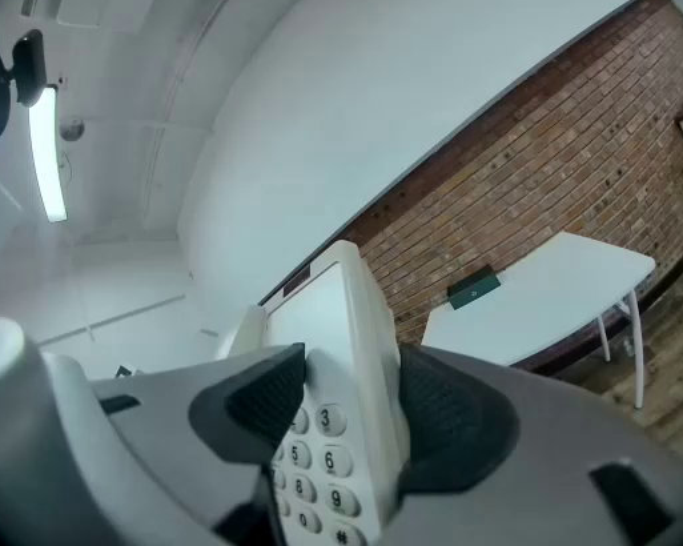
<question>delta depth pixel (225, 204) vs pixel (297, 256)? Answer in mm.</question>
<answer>290</answer>
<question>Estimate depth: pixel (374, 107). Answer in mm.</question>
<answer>802</answer>
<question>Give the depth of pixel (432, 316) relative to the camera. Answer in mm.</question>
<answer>1044</answer>
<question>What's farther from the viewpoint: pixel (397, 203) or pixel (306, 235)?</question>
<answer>pixel (306, 235)</answer>
